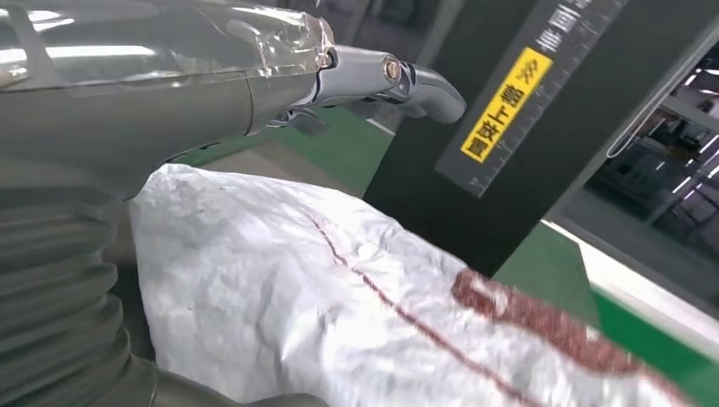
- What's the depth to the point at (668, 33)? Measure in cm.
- approx. 23.3 centimeters
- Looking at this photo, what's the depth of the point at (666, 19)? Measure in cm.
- approx. 23.2 centimeters
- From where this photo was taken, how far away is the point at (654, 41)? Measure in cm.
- approx. 23.7 centimeters
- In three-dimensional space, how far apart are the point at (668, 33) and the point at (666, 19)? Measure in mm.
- approx. 9 millimeters
